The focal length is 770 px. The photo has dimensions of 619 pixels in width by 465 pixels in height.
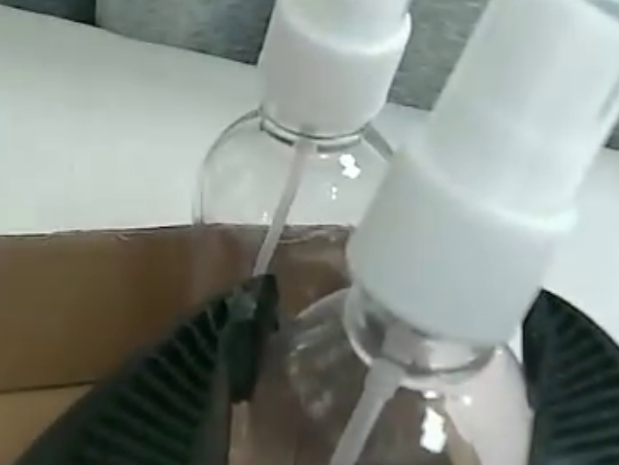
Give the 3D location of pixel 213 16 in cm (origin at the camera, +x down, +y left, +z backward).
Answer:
(-9.9, 4.4, -35.0)

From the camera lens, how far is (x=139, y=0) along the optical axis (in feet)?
1.154

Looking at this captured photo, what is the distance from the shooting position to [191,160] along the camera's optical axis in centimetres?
29.1

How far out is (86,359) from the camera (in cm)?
21.9

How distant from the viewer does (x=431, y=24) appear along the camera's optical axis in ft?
1.037

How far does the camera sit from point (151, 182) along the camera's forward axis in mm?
277

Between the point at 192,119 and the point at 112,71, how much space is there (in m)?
0.046

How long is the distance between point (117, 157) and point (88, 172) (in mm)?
13

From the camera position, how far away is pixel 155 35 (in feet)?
1.168

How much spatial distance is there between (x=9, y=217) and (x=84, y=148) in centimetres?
4.2

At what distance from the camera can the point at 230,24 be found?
353 millimetres

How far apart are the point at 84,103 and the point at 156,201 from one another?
64 mm

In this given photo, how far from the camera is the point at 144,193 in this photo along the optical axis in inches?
10.74

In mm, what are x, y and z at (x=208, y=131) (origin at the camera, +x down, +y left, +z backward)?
(-40, 40, -305)

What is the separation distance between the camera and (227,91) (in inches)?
12.90

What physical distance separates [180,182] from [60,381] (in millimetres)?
87

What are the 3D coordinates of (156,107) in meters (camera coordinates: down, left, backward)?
(-0.050, 0.061, -0.311)
